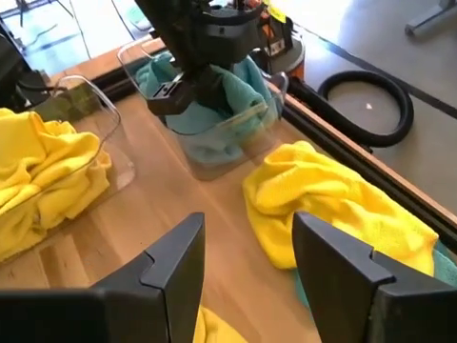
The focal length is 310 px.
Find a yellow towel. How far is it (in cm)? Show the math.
Position in the image: (37, 167)
Edges: (29, 247), (39, 117)
Apparent size = sqrt((39 - 29)^2 + (247 - 117)^2) = 130 px
Real size ≈ 17.2 cm
Distance from the camera = focal length * real size / apparent size = 310 * 17.2 / 130 = 41.0 cm
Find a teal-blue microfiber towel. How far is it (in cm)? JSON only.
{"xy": [449, 274], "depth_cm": 31.3}
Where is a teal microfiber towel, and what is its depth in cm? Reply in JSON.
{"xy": [212, 130], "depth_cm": 37.1}
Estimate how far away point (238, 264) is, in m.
0.368
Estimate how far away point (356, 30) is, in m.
2.209
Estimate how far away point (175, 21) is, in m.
0.323
